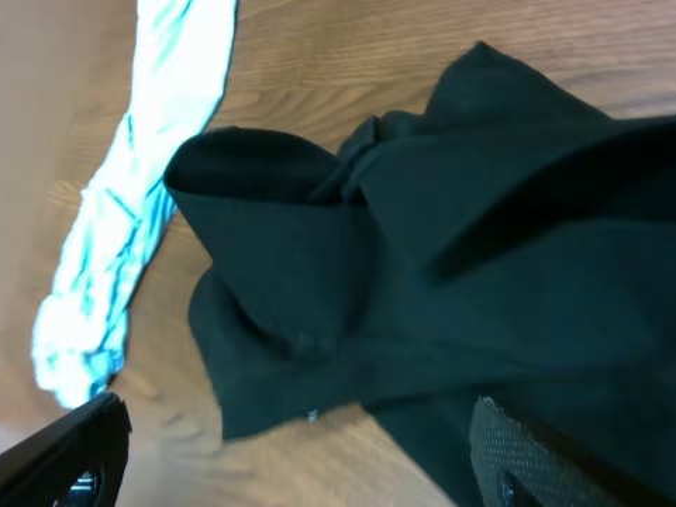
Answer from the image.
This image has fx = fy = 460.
How far away from the viewer does the point at 247,124 sit? Roughly is fine. Don't use digits.
=> Forty-one centimetres.
Estimate the distance between the camera and the point at 78,366. Roughly is fine. Don't use digits.
=> Forty-six centimetres.
How much distance separates the camera from the point at 620,380? Roughly is fine. Don't use digits.
=> Twenty centimetres.
